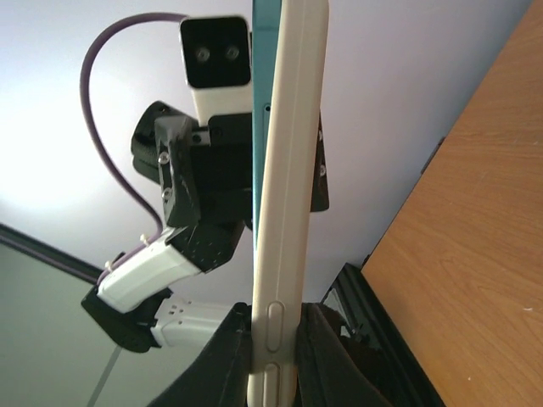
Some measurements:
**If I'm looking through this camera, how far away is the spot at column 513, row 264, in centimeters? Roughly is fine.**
36cm.

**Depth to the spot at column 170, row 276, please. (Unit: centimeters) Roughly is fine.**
39cm.

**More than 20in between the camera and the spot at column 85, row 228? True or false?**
True.

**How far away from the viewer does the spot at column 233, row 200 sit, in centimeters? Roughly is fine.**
22cm.

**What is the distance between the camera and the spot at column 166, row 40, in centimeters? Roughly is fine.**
64cm.

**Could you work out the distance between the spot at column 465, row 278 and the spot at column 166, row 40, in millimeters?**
644mm.

